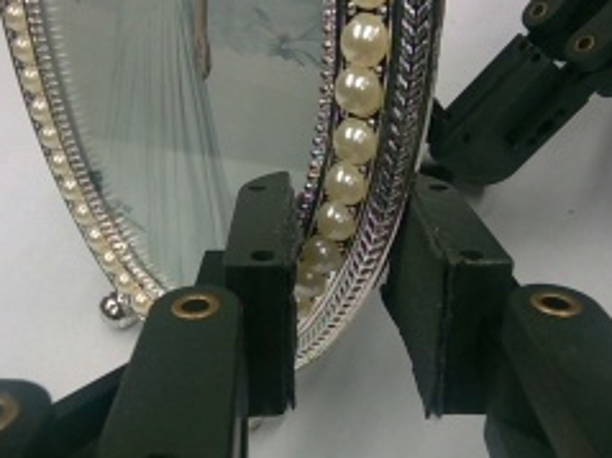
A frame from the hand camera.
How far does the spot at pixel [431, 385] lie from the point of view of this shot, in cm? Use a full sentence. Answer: In this image, the depth of the spot at pixel [431, 385] is roughly 8.6 centimetres.
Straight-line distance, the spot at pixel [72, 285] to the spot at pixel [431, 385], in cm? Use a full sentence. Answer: Taking depth into account, the spot at pixel [72, 285] and the spot at pixel [431, 385] are 14.9 centimetres apart.
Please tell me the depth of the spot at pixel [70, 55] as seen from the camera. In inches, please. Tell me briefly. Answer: The spot at pixel [70, 55] sits 5.5 inches from the camera.
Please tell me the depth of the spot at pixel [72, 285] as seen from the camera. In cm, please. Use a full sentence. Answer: The spot at pixel [72, 285] appears at a camera distance of 19.5 centimetres.
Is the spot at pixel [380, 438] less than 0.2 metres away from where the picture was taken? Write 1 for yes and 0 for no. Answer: 1
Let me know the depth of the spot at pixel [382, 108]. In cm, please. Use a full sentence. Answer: The spot at pixel [382, 108] appears at a camera distance of 8.9 centimetres.
